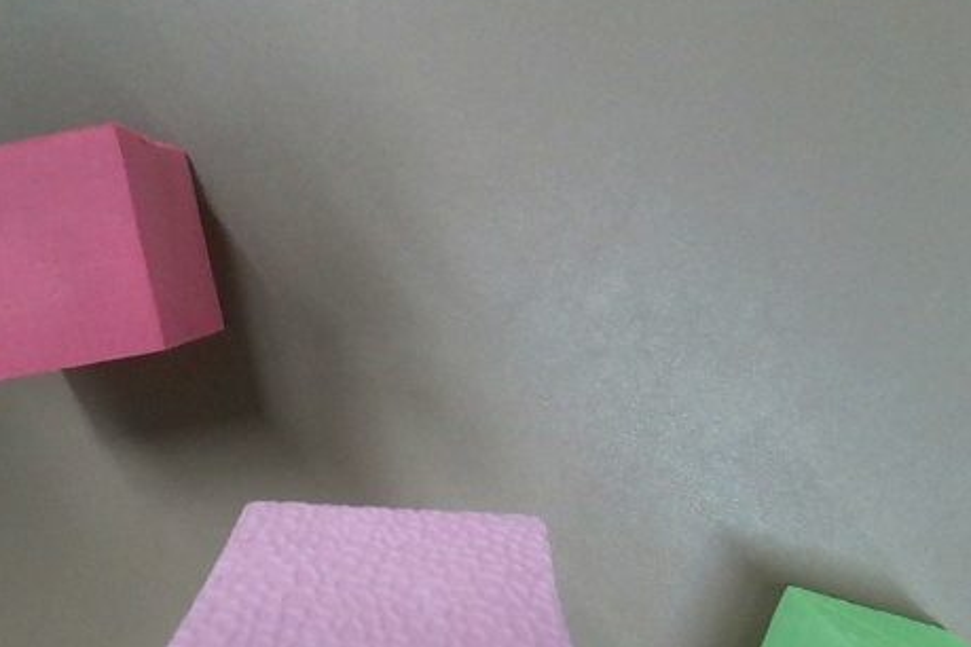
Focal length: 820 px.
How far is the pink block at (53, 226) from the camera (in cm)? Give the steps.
Real span ≈ 5.8 cm
Opposite edges: (37, 137), (80, 364)
Span in pixels = √((80 - 37)² + (364 - 137)²) = 231 px
Depth = focal length × real span / span in pixels = 820 × 5.8 / 231 = 20.6 cm
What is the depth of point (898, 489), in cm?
27.5
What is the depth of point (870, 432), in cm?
27.3
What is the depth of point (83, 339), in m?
0.21
